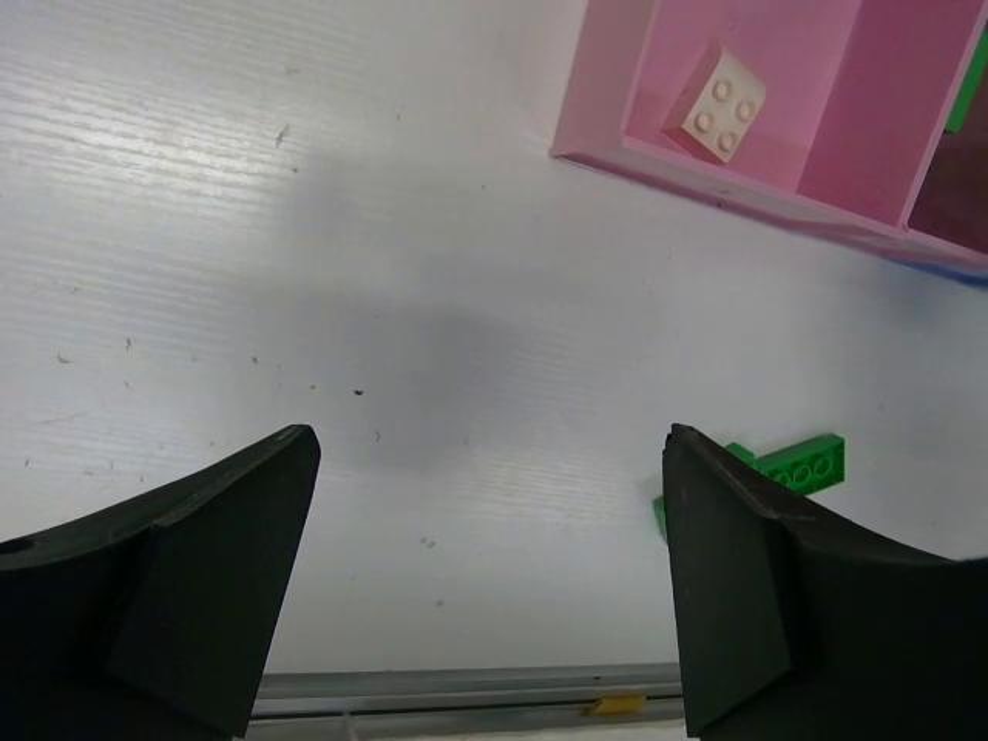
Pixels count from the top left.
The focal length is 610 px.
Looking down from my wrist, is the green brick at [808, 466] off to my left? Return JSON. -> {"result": false}
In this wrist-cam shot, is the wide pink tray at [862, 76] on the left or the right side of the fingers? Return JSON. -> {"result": "right"}
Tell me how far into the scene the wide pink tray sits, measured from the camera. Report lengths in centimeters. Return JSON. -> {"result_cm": 30.2}
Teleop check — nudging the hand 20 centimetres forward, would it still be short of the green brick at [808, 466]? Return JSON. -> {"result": false}
